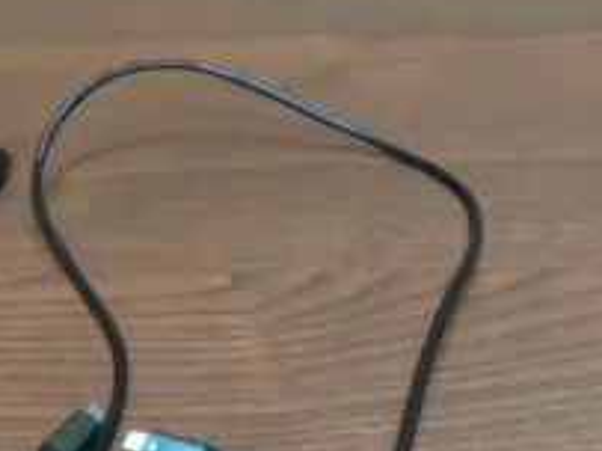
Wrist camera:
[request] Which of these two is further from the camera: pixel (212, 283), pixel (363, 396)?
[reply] Pixel (212, 283) is the farther one.
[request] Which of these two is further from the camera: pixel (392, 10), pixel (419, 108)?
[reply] Pixel (392, 10) is the farther one.
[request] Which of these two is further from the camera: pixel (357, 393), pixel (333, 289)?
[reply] Pixel (333, 289) is the farther one.
